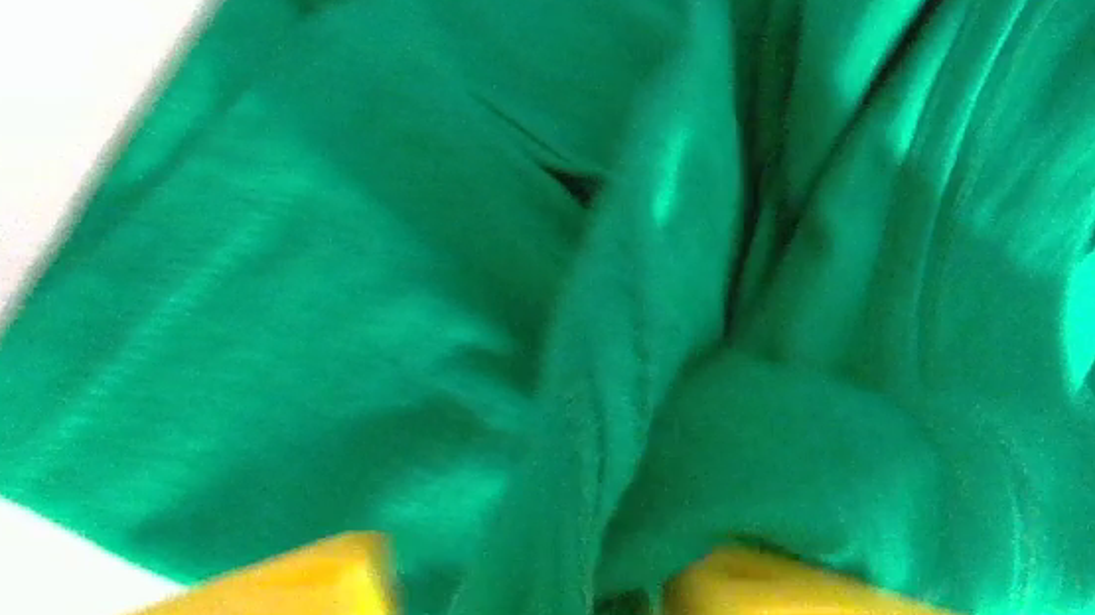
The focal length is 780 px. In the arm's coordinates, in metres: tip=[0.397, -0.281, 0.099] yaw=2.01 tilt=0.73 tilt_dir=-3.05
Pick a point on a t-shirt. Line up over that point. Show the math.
T-shirt: pixel (367, 265)
Spot straight below the gripper: (425, 532)
Gap right in the picture ≈ -0.013 m
Gap up in the picture ≈ 0.055 m
Picture right, in the arm's axes = (cos(yaw), sin(yaw)) = (cos(2.01), sin(2.01)) = (-0.425, 0.905)
Picture up, in the arm's axes = (-sin(yaw), cos(yaw)) = (-0.905, -0.425)
Move = gap right × picture right + gap up × picture up = -0.013 × (-0.425, 0.905) + 0.055 × (-0.905, -0.425) = (-0.044, -0.035) m
Goal = tip + move = (0.397, -0.281) + (-0.044, -0.035) = (0.353, -0.316) m
Distance to move = √((-0.044)² + (-0.035)²) = 0.056 m
Lined up before the move (within 0.02 m)? 0.056 ≥ 0.02, so no
